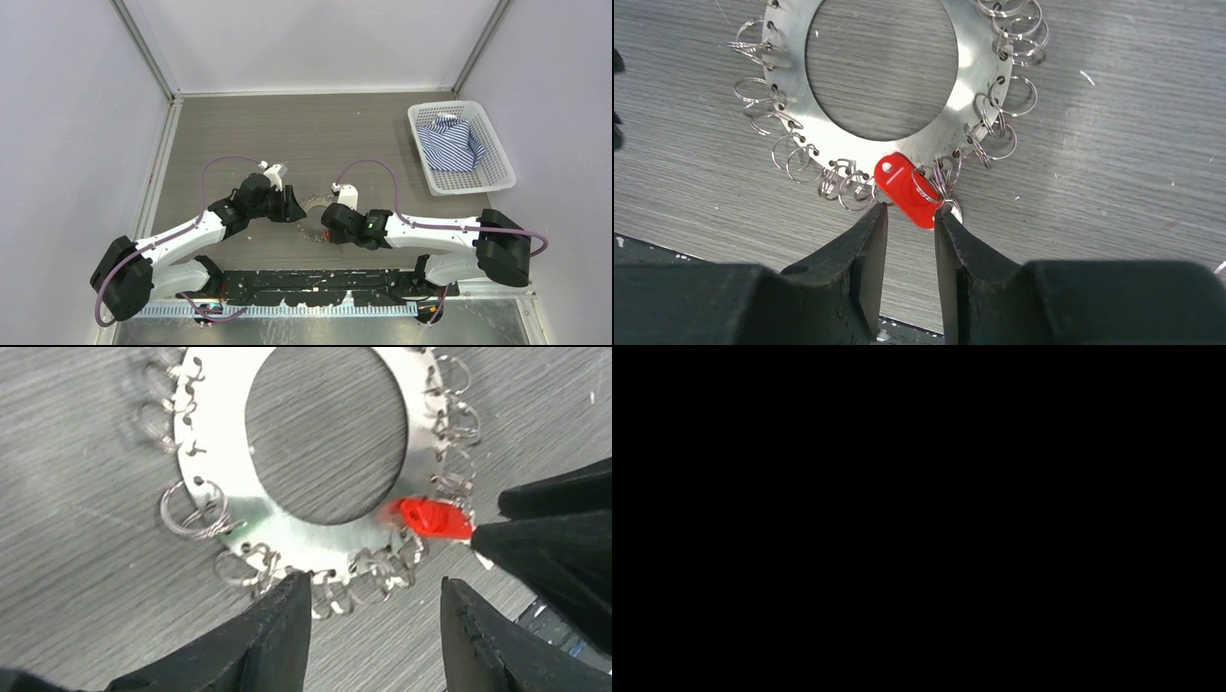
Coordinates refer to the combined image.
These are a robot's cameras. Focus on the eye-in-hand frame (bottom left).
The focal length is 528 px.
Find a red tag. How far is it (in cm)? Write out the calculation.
Location: (432, 518)
Endpoints: (423, 538), (429, 497)
Size in the image = √((429 - 423)² + (538 - 497)²) = 41 px
True size ≈ 2.1 cm
Distance = focal length × true size / size in the image = 528 × 2.1 / 41 = 27.0 cm
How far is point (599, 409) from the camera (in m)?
0.37
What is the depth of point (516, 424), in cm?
31.6
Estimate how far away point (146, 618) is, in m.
0.20
